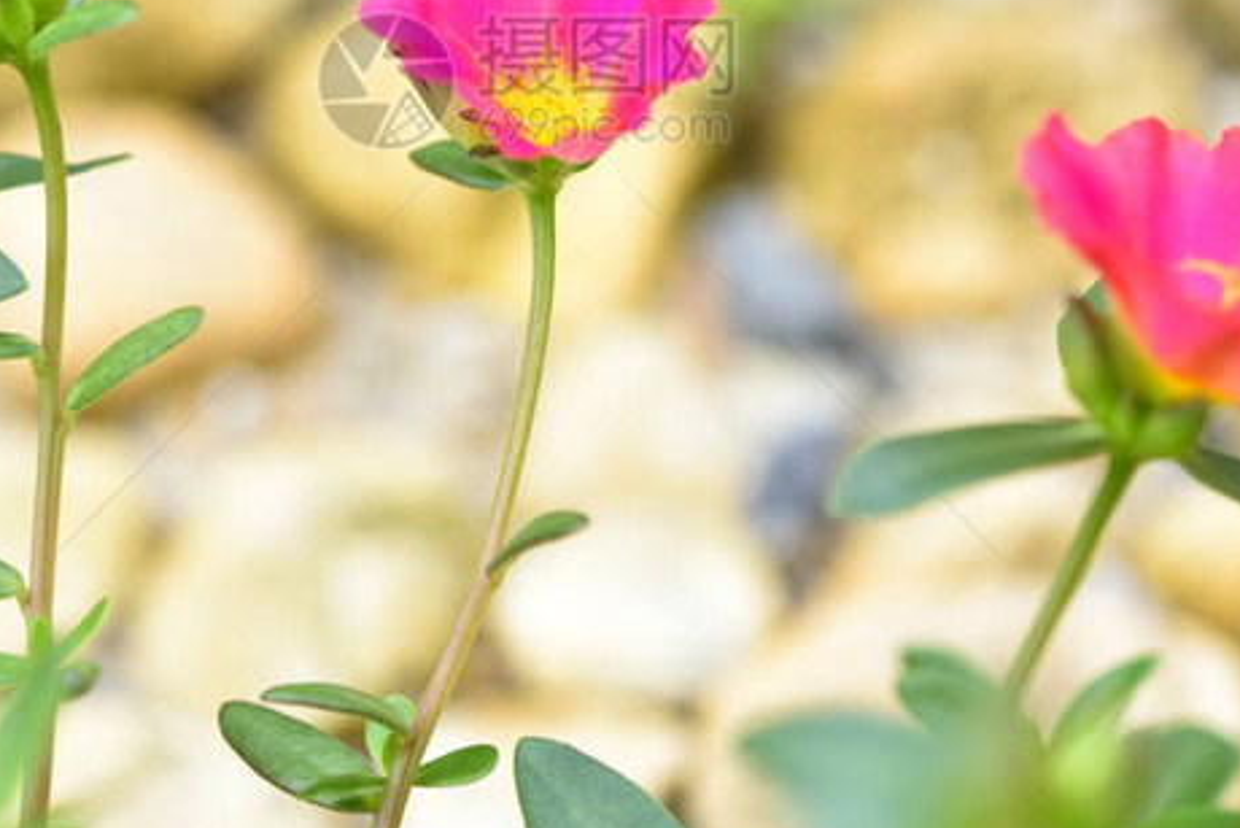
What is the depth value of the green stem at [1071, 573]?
0.200 m or so.
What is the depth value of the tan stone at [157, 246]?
0.436 m or so.
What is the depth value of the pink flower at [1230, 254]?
0.206 m or so.
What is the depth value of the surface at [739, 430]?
0.419 m or so.
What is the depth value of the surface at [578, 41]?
0.214 m or so.
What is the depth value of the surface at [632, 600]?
0.383 m or so.
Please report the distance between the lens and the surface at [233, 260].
I'd estimate 0.442 m.
